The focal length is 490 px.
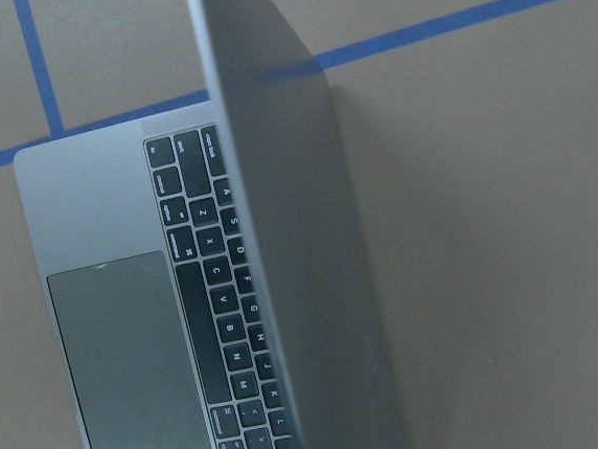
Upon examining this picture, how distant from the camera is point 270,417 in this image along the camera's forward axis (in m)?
0.319

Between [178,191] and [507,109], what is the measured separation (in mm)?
210

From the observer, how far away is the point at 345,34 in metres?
0.300

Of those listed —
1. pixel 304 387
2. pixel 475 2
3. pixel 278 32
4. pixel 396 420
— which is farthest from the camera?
pixel 396 420

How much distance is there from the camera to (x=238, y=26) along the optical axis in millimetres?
131

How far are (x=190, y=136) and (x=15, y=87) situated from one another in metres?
0.132

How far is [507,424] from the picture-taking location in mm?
307

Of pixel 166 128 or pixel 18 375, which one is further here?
pixel 18 375

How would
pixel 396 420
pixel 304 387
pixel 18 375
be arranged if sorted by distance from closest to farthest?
pixel 304 387 < pixel 396 420 < pixel 18 375

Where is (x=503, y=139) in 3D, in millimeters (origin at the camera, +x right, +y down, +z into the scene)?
(125, -52, 292)

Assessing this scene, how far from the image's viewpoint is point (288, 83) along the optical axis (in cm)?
18.1

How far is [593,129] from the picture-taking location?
28.4cm

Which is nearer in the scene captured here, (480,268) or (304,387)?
(304,387)

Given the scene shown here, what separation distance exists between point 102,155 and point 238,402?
7.22 inches

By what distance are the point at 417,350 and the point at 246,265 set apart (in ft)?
0.403

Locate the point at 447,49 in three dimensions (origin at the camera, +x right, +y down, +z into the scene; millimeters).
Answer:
(91, -107, 292)

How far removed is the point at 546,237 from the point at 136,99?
10.80 inches

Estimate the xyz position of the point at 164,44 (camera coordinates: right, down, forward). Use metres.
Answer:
(-0.087, -0.117, 0.317)

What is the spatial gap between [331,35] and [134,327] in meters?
0.227

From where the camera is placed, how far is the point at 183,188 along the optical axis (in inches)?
12.21

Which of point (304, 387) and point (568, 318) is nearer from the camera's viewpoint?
point (304, 387)

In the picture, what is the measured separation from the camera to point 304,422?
0.120 meters

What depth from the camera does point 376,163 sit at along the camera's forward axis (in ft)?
1.000
